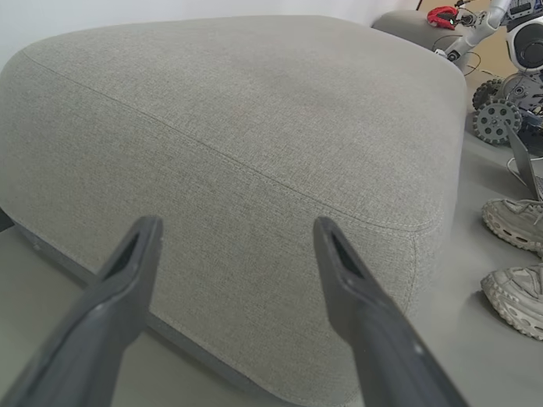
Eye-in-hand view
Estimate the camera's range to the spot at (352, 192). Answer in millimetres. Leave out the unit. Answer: 332
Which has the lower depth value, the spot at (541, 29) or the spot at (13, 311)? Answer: spot at (13, 311)
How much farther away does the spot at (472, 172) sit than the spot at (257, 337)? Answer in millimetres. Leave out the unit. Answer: 956
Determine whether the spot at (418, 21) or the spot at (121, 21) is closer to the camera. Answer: spot at (121, 21)
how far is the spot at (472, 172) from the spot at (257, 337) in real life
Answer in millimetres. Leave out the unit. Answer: 1196
